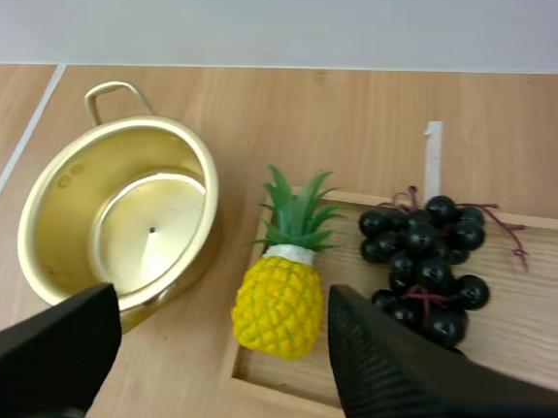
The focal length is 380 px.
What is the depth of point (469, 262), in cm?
27.3
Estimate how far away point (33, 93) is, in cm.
47.6
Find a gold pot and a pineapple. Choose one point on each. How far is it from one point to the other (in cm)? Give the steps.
Gold pot: at (119, 209), depth ≈ 36.5 cm
Pineapple: at (277, 315), depth ≈ 23.1 cm
Offset across the image ≈ 16.1 cm
Depth offset = 36.5 - 23.1 = 13.4 cm
Straight-line distance = √(offset across the image² + depth offset²) = √(16.1² + 13.4²) = 20.9 cm
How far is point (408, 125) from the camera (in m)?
0.340
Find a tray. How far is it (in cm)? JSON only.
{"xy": [520, 336], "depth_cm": 24.7}
